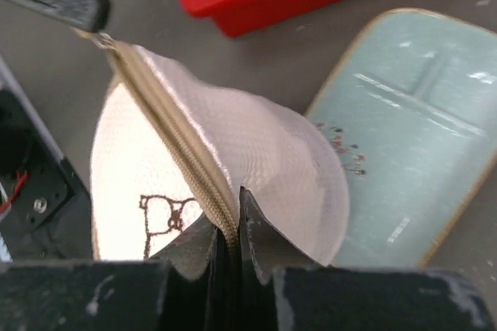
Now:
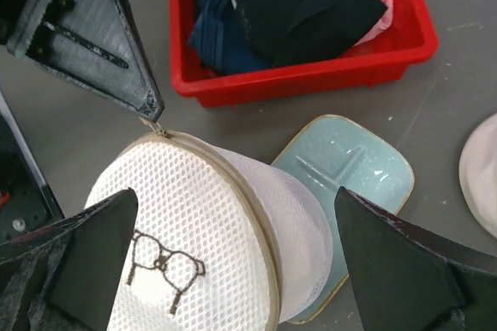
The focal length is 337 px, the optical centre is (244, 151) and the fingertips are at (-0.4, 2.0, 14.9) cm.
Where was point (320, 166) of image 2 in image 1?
[390, 82]
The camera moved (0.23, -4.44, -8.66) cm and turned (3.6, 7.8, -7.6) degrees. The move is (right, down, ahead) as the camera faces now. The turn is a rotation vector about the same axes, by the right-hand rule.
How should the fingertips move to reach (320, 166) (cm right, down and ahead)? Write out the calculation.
Match in image 1: (390, 82)
Lens distortion: small
Corrected for the turn = (390, 82) rotated by (-3.6, -7.8, 7.6) degrees = (343, 122)
Disparity in y = 122 − 166 = -44 px
Pixels from centre = 122 − 151 = -29 px
Depth = (focal length × move down − pixels from centre × move ahead) ÷ disparity = (337 × (-4.44) − (-29) × (-8.66)) ÷ (-44) = (-1496.28 − 251.14) ÷ (-44) = -1747.42 ÷ (-44) = 39.7 cm
Right of the camera = (x − centre x) × depth ÷ focal length = (320 − 244) × 39.7 ÷ 337 = 9.0 cm
Down from the camera = (y − centre y) × depth ÷ focal length = (166 − 151) × 39.7 ÷ 337 = 1.8 cm
From the fingertips = (right, down, depth) − fingertips = (9.0, 1.8, 39.7) − (-0.4, 2.0, 14.9) = (9.4, -0.2, 24.8) cm
Is that point where the fingertips would close? no
